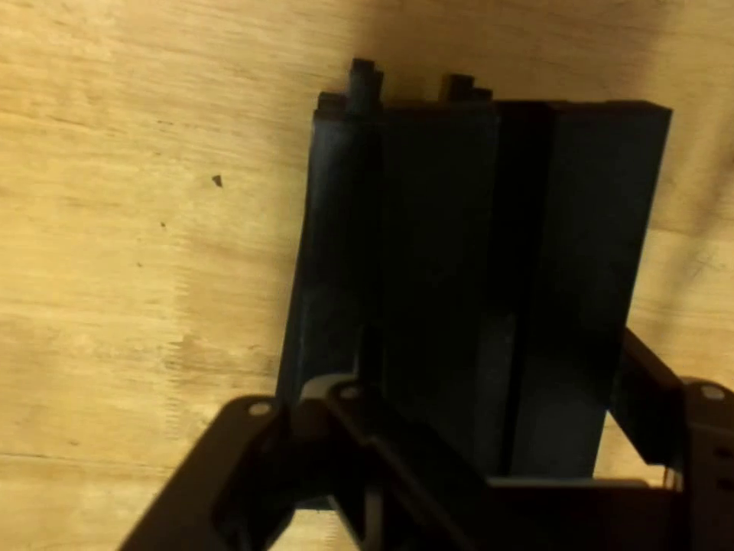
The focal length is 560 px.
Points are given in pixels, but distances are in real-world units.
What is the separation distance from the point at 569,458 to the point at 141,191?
17.3 cm

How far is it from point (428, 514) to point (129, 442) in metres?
0.217

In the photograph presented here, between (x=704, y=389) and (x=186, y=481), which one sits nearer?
(x=186, y=481)

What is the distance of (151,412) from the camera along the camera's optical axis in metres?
0.253

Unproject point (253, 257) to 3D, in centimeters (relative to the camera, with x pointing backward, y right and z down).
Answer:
(-22.4, -4.5, -0.7)

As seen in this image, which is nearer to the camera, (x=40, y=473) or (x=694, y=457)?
(x=694, y=457)

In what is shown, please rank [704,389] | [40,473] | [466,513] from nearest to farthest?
[466,513] < [704,389] < [40,473]

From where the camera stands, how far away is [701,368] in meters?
0.254

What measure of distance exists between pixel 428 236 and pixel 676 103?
0.434 feet

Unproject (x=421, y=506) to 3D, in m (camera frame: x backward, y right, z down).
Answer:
(-0.084, 0.008, 0.035)

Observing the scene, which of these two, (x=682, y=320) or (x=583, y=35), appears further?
(x=682, y=320)

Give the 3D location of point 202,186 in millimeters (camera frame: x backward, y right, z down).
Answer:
(-211, -61, -33)

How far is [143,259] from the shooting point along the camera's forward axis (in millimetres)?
223

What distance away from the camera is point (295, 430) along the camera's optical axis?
4.55 inches

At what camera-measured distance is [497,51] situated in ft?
0.637

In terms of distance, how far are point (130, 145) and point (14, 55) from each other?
0.043m

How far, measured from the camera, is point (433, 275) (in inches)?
5.50

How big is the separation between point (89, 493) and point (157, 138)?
177mm

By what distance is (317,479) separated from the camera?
0.382 feet

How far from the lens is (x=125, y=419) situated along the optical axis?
0.255m

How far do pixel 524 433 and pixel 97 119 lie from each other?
176 millimetres

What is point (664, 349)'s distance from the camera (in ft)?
0.818

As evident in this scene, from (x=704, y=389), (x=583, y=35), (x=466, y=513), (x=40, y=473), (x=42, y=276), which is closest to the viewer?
(x=466, y=513)
